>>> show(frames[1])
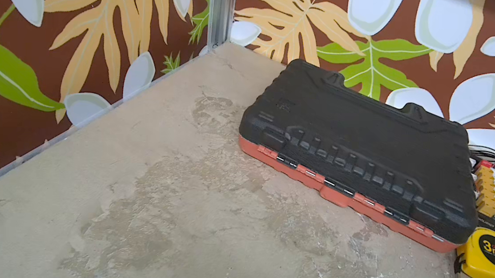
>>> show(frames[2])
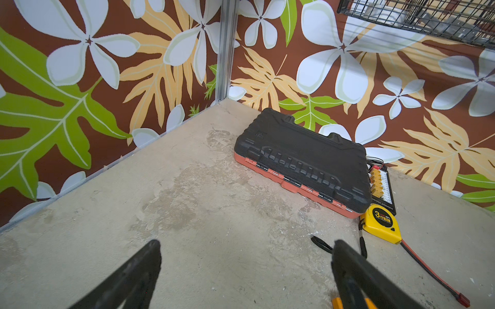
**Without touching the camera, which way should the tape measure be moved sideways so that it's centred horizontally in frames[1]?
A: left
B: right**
A

